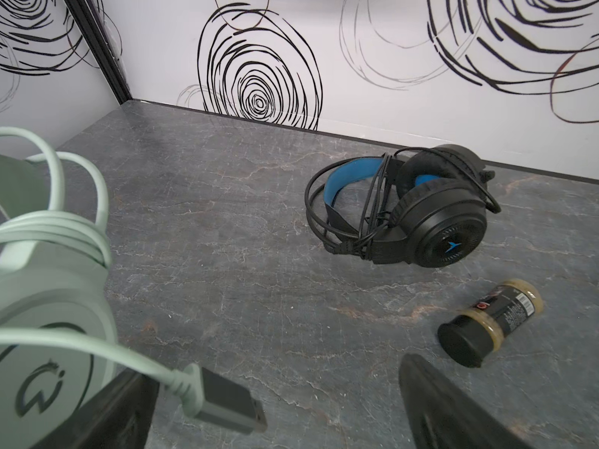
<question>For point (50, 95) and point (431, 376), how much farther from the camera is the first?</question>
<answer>My estimate is 46.3 centimeters.</answer>
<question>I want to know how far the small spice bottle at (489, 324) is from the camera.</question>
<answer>That's 25.8 centimeters.</answer>
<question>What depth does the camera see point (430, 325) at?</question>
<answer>Its depth is about 29.5 centimeters.</answer>
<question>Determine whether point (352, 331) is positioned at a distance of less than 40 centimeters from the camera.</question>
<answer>yes</answer>
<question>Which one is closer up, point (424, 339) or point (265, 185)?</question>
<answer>Going with point (424, 339).</answer>
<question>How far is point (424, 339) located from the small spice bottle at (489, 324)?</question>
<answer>Somewhere around 6.0 centimeters.</answer>
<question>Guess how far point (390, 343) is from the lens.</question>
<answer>About 28.4 centimeters from the camera.</answer>
